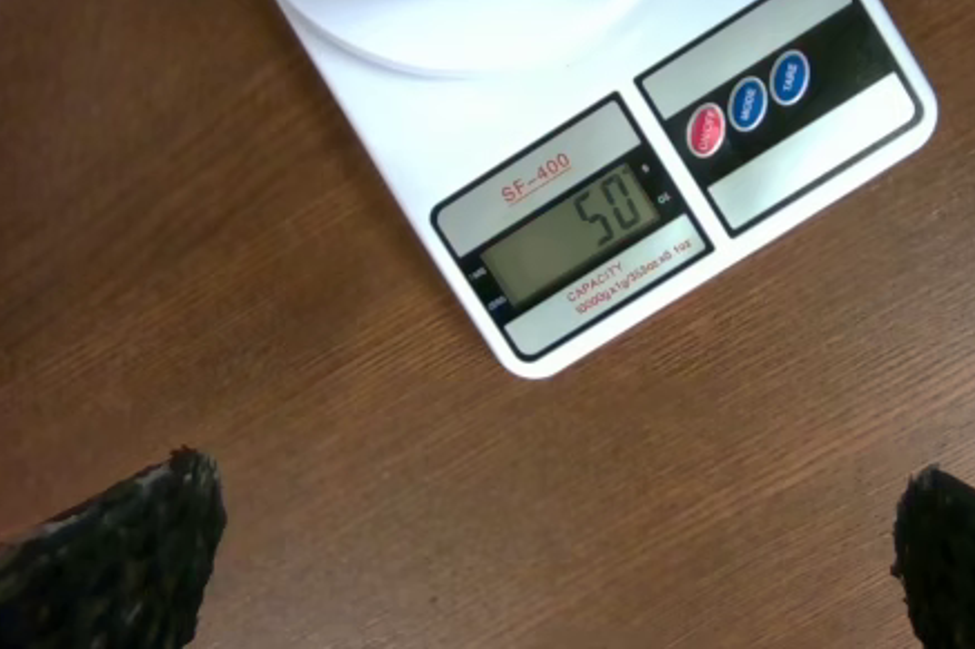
Q1. Verify: TCP axis passes within 5 cm of the scale near (619,105).
A) No
B) Yes
A1. B

Q2. Verify: TCP axis passes within 4 cm of the display near (607,212).
A) Yes
B) No
A2. A

Q3. How far ahead, along the approach direction, is the scale near (619,105) from the gripper fingers?
A) 14.0 cm
B) 20.4 cm
C) 29.8 cm
D) 9.6 cm
A3. A

Q4. How far in the gripper's pointing direction does the display near (607,212) lie beyond the fingertips?
A) 5.2 cm
B) 20.1 cm
C) 8.1 cm
D) 12.8 cm
A4. D

